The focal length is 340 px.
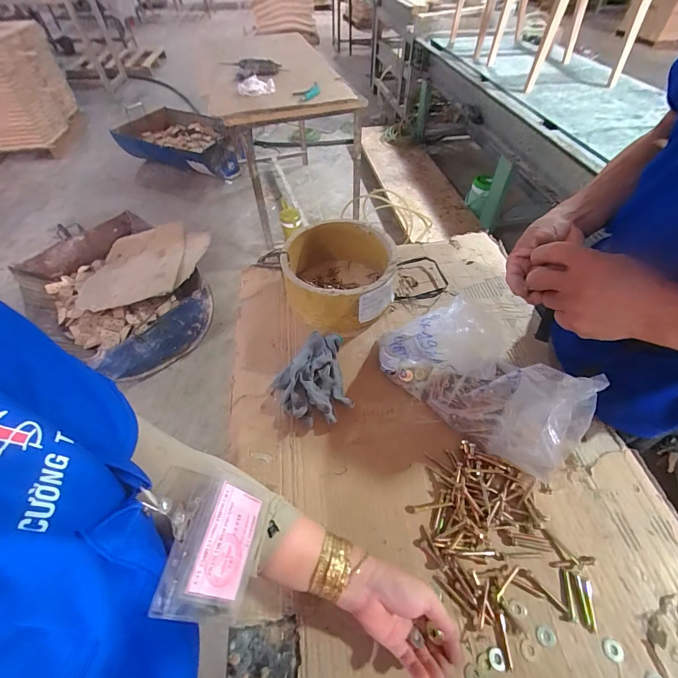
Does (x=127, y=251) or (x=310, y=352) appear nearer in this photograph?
(x=310, y=352)

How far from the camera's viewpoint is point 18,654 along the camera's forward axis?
0.486 ft

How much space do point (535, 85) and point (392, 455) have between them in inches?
106.25

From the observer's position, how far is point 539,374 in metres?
0.416

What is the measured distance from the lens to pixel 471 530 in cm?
42.8

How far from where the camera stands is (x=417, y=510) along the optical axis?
0.453 m

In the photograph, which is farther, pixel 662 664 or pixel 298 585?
pixel 662 664

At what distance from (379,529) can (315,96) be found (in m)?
1.738

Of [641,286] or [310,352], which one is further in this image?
[310,352]

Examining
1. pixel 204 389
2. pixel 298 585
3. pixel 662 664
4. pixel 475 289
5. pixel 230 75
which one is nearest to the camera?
pixel 298 585

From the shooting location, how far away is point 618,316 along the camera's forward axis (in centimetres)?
33.4

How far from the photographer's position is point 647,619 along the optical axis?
380mm

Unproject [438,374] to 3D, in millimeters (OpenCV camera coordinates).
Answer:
(166, 59, 557)

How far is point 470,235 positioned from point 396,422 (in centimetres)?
56.9

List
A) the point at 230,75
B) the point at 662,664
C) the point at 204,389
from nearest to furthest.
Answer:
1. the point at 662,664
2. the point at 204,389
3. the point at 230,75

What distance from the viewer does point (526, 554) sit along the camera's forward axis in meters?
0.422

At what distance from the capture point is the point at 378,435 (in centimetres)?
52.6

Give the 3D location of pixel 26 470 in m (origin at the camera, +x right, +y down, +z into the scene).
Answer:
(-0.162, 0.068, 0.175)

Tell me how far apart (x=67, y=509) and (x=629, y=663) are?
560 millimetres

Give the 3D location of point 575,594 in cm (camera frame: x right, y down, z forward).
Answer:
(28.3, 30.6, 39.4)

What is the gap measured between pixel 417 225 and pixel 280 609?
2162 millimetres

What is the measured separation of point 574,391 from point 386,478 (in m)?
0.267

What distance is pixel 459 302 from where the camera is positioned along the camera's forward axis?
1.568 feet
